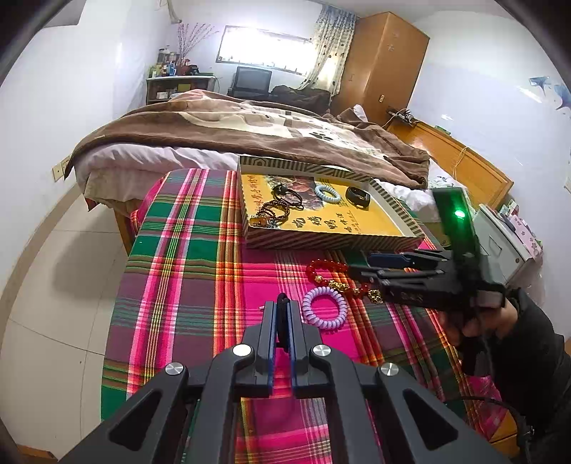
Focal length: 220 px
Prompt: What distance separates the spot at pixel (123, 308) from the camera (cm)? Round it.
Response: 17 centimetres

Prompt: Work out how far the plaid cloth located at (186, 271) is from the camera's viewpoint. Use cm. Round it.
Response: 22 centimetres

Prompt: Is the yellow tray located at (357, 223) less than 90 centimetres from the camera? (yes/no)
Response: yes

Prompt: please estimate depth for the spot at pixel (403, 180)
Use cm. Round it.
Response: 92 centimetres

